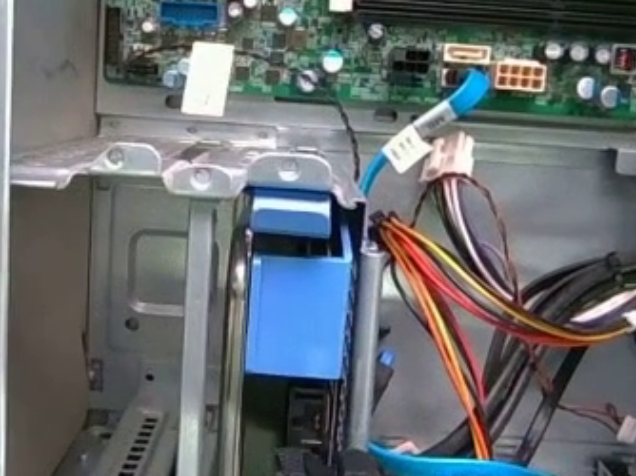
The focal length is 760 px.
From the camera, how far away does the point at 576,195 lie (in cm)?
31.3

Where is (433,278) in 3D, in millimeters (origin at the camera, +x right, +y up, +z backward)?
(37, -13, -251)

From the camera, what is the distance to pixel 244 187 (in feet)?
0.523

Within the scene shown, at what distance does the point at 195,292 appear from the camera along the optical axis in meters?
0.164

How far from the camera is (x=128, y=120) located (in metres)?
0.301

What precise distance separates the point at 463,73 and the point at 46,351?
18.1 centimetres

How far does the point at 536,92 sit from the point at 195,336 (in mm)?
184

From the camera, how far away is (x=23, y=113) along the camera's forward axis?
0.223 metres

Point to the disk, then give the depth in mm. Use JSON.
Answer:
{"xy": [296, 315], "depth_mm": 161}

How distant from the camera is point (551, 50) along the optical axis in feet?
0.915

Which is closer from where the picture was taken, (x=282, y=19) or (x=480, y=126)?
(x=282, y=19)

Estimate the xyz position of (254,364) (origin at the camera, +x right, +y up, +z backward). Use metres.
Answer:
(-0.014, -0.027, -0.163)

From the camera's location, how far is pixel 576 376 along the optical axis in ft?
1.084

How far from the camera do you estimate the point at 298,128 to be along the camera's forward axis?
0.989 ft

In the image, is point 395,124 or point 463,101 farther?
point 395,124

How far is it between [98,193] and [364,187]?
0.124 m

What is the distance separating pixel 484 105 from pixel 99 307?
179mm

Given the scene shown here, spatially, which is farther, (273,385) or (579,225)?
(579,225)
